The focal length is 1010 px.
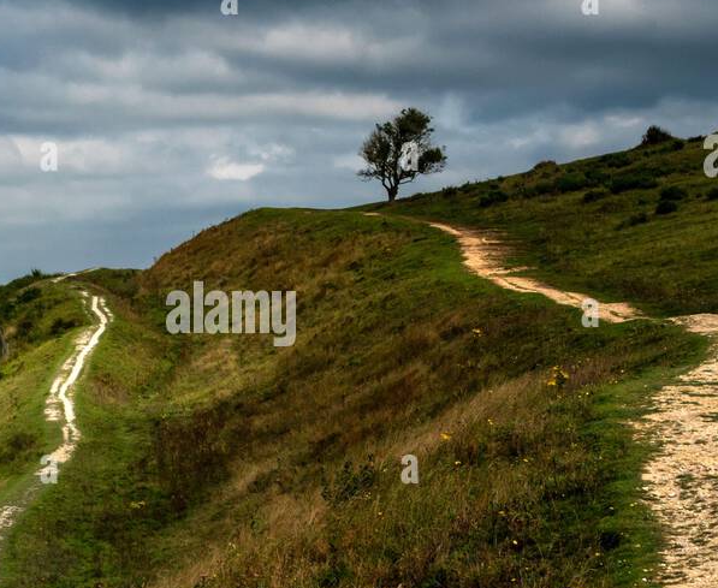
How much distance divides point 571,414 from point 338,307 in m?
27.3

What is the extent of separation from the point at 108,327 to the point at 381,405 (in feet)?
94.5

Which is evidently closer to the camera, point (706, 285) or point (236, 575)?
point (236, 575)

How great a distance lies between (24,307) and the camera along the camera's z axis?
73.5 metres

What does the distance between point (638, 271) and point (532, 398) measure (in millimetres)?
16438

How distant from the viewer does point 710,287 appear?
32377 millimetres

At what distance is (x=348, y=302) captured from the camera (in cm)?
4675

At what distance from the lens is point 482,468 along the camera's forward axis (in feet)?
60.0

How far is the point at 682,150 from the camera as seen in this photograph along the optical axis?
76.3m

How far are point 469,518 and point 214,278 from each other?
181ft

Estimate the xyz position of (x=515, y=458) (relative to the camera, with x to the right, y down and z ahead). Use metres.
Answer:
(2.77, 2.98, 18.51)

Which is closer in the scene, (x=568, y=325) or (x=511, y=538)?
(x=511, y=538)

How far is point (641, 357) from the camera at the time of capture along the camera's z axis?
79.0 ft

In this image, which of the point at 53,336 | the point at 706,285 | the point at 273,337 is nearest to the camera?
the point at 706,285

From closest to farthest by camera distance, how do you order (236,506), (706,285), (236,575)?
1. (236,575)
2. (236,506)
3. (706,285)

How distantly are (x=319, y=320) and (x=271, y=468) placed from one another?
18147 millimetres

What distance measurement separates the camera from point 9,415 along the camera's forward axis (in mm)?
37484

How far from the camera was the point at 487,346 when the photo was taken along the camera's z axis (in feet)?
99.0

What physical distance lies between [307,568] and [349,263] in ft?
133

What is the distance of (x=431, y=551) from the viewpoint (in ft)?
49.5

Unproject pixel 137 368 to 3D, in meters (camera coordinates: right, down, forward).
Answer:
(-10.47, 3.52, 47.05)

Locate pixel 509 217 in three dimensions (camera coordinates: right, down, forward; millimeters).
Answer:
(8733, -4453, 62217)

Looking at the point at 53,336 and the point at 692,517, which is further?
the point at 53,336
